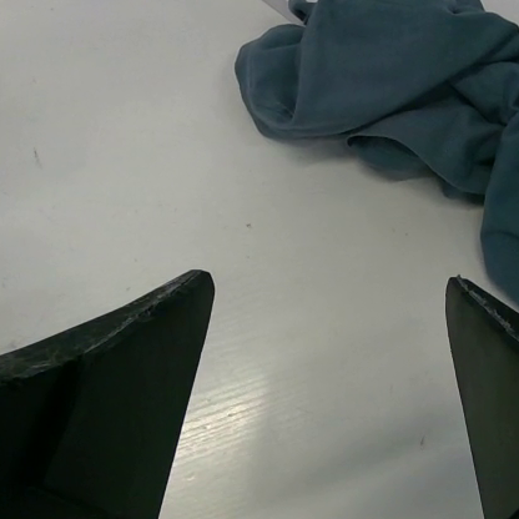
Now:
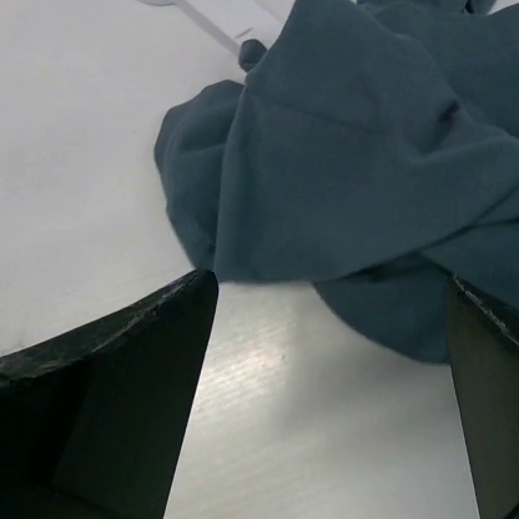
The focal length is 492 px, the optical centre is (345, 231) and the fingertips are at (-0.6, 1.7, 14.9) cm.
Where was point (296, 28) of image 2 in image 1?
out of view
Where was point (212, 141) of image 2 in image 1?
[288, 43]
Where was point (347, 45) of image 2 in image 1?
out of view
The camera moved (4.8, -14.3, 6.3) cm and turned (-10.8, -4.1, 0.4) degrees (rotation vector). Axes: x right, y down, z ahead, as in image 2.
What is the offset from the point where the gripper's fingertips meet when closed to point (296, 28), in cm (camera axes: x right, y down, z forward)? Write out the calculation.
Same point in image 1: out of view, so can't triangulate
Depth by eye ≈ 21.3 cm
Right of the camera = (x − centre x) × depth / focal length = (296 − 345) × 21.3 / 492 = -2.1 cm
Down from the camera = (y − centre y) × depth / focal length = (28 − 231) × 21.3 / 492 = -8.8 cm
From the fingertips = (right, down, depth) − fingertips = (-2.1, -8.8, 21.3) − (-0.6, 1.7, 14.9) = (-1.5, -10.5, 6.4) cm
Between the fingers? no
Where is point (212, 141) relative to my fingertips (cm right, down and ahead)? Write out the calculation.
Same point in image 1: (288, 43)
Lens distortion: small
Corrected for the turn = (288, 43) rotated by (10.8, 4.1, -0.4) degrees = (318, -71)
Shift in y = -71 − 141 = -212 px
Pixels from centre = -71 − 231 = -302 px
Depth = (focal length × move down − pixels from centre × move ahead) / shift = (492 × (-14.3) − (-302) × 6.3) / (-212) = (-7035.6 − (-1902.6)) / (-212) = -5133 / (-212) = 24.2 cm
Right of the camera = (x − centre x) × depth / focal length = (212 − 345) × 24.2 / 492 = -6.5 cm
Down from the camera = (y − centre y) × depth / focal length = (141 − 231) × 24.2 / 492 = -4.4 cm
From the fingertips = (right, down, depth) − fingertips = (-6.5, -4.4, 24.2) − (-0.6, 1.7, 14.9) = (-5.9, -6.1, 9.3) cm
Between the fingers? no
